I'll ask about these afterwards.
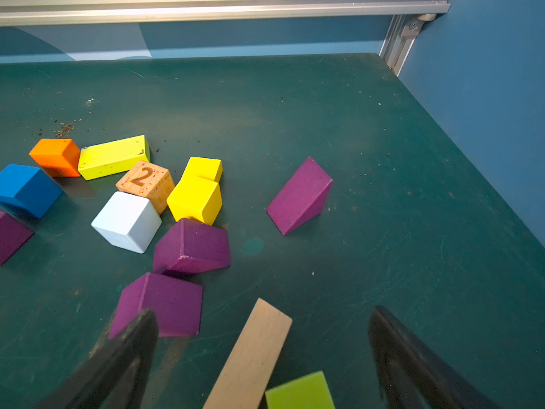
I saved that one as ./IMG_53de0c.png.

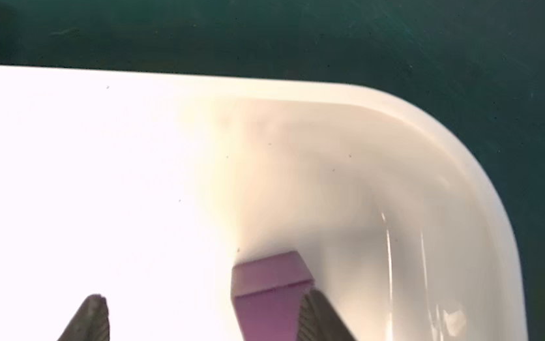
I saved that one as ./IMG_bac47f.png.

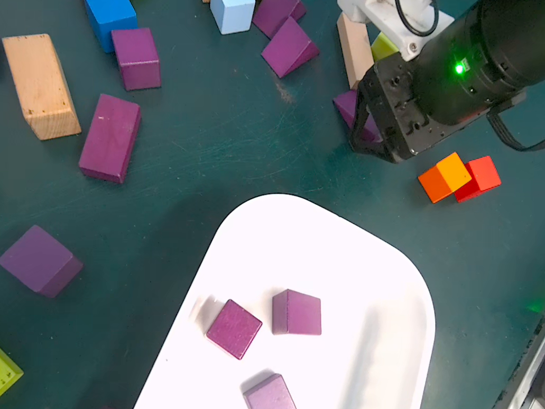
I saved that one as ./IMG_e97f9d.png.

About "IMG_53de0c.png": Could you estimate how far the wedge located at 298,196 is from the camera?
The wedge located at 298,196 sits 18.9 cm from the camera.
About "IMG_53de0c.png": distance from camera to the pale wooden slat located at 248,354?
The pale wooden slat located at 248,354 has a depth from the camera of 13.4 cm.
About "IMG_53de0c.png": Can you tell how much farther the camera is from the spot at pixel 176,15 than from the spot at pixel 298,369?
The spot at pixel 176,15 is farther from the camera than the spot at pixel 298,369 by 14.4 cm.
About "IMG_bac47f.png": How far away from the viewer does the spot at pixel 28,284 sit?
In camera coordinates, the spot at pixel 28,284 has a depth of 19.2 cm.
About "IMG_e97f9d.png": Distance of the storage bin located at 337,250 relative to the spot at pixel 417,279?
The Euclidean distance from the spot at pixel 417,279 to the storage bin located at 337,250 measures 6.1 cm.
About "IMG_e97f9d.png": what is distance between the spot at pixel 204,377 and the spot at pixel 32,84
The actual distance between the spot at pixel 204,377 and the spot at pixel 32,84 is close to 22.0 cm.
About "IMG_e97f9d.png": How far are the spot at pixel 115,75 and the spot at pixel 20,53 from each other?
The distance of the spot at pixel 115,75 from the spot at pixel 20,53 is about 6.2 cm.
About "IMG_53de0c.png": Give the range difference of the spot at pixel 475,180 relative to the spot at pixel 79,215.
Taking the spot at pixel 79,215 as the reference, the spot at pixel 475,180 is farther away by 6.4 cm.
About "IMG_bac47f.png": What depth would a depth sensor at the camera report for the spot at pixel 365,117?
The distance from the camera to the spot at pixel 365,117 comes out to 14.9 cm.
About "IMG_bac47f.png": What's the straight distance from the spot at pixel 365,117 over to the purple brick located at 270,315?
A string stretched from the spot at pixel 365,117 to the purple brick located at 270,315 would measure 7.5 cm.
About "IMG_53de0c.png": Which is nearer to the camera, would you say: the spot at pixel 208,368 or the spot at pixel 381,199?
Measured from the camera, the closer of the spot at pixel 208,368 and the spot at pixel 381,199 is the spot at pixel 208,368.
